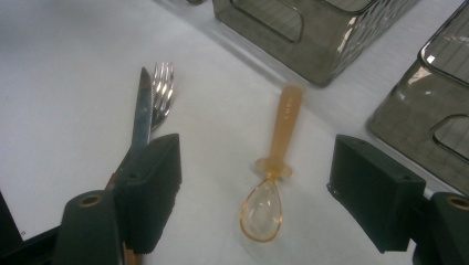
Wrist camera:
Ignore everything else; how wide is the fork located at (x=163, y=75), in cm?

1.6 centimeters

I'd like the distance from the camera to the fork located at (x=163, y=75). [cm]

23.3 centimeters

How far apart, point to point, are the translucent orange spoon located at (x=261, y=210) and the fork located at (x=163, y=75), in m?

0.155 meters

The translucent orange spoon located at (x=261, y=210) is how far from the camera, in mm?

169 millimeters

